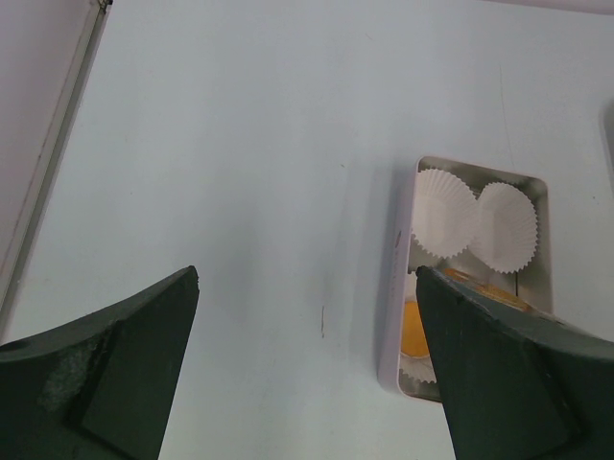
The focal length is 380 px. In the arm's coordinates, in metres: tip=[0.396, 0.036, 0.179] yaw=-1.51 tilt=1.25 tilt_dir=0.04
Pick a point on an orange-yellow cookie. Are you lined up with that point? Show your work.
Orange-yellow cookie: pixel (414, 345)
Going straight down, the gripper lands at: (295, 328)
Offset right in the image ~ 0.095 m
Offset up in the image ~ -0.014 m
Image right, in the arm's axes = (cos(yaw), sin(yaw)) = (cos(-1.51), sin(-1.51)) = (0.061, -0.998)
Image up, in the arm's axes = (-sin(yaw), cos(yaw)) = (0.998, 0.061)
Move = offset right * image right + offset up * image up = 0.095 * (0.061, -0.998) + (-0.014) * (0.998, 0.061) = (-0.008, -0.096) m
Goal = tip + move = (0.396, 0.036) + (-0.008, -0.096) = (0.388, -0.060) m
Length of the move = sqrt((-0.008)**2 + (-0.096)**2) = 0.096 m
Lined up (within 0.02 m)? 0.096 >= 0.02, so no
